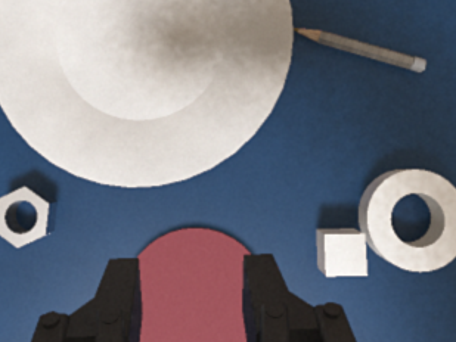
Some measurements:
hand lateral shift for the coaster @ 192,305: 0.001 m right.
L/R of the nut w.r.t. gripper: Left.
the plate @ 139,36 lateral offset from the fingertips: 0.031 m left.
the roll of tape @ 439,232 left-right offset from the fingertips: 0.149 m right.
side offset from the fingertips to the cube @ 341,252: 0.088 m right.
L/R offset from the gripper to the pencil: 0.114 m right.
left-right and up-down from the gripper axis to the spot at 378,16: 0.127 m right, then 0.046 m up.
